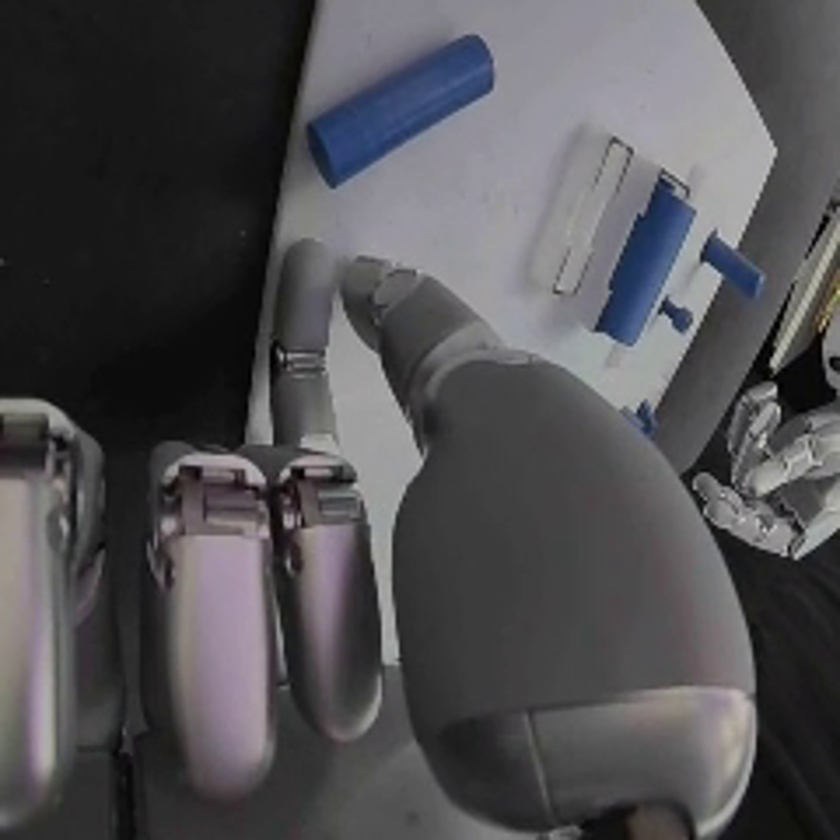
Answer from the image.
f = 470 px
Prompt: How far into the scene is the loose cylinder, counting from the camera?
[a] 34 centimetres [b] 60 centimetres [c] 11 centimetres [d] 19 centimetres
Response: c

